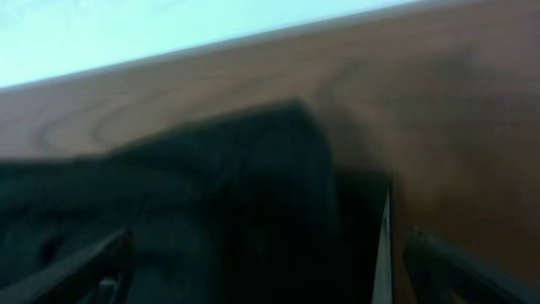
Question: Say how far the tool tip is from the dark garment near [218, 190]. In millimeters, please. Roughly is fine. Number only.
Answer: 115

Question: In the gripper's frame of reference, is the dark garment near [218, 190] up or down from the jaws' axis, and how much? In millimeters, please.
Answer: 40 down

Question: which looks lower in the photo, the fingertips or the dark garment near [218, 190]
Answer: the fingertips

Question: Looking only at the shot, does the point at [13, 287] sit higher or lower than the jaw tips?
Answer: lower

